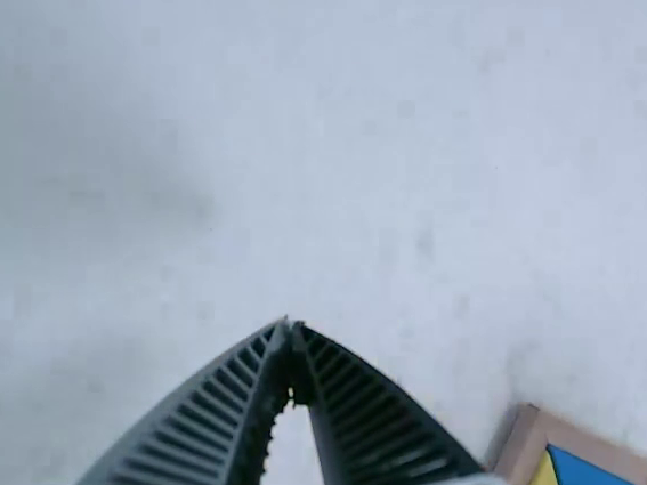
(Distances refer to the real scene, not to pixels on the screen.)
The point at (205, 115) and the point at (177, 308) sit about 6.3 centimetres from each other.
The direct distance between the point at (551, 409) and the point at (107, 236) works out to 17.0 centimetres.
The point at (156, 245) appears at a camera distance of 16.5 centimetres.
From the viewpoint of this photo, the point at (177, 308) is 16.7 centimetres away.
Measured from the camera, the point at (463, 80) is 18.7 centimetres away.
Out of the point at (551, 409) and the point at (107, 236), the one further from the camera is the point at (551, 409).
The depth of the point at (477, 320) is 18.9 centimetres.
From where the picture was taken, the point at (205, 115) is about 16.9 centimetres away.
